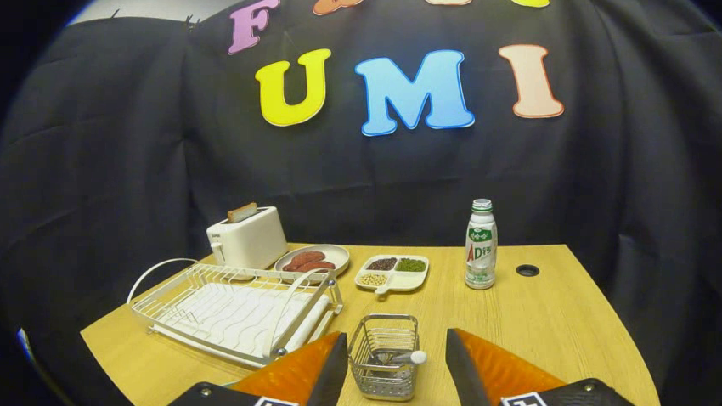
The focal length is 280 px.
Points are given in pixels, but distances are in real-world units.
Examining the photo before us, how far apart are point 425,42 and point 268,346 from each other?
3.082 ft

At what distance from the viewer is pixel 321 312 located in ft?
1.466

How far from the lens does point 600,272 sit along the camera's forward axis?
0.631 metres

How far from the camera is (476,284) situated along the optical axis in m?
0.490

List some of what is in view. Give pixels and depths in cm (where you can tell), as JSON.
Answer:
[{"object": "white wire dish rack", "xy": [233, 312]}, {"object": "green cap", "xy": [482, 205], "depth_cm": 47.0}, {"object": "white toaster", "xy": [247, 237], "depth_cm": 66.3}, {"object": "small wire basket", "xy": [383, 358]}]

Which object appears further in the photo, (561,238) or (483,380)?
(561,238)

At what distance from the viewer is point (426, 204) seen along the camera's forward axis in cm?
82.9

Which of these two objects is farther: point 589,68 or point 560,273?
point 589,68

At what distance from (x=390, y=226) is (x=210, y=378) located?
0.706 meters

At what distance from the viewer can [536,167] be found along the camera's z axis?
2.283ft

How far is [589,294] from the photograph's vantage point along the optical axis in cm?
37.3

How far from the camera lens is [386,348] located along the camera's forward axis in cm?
32.0

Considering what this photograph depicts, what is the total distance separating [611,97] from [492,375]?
3.083 feet

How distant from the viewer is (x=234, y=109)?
3.061 ft

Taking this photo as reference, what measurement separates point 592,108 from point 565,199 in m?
0.351

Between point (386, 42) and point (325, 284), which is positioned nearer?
point (325, 284)

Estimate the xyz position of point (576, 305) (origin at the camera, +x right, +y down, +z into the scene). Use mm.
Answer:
(382, 205, 355)

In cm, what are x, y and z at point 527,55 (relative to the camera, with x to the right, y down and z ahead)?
(48.0, -54.0, 62.3)
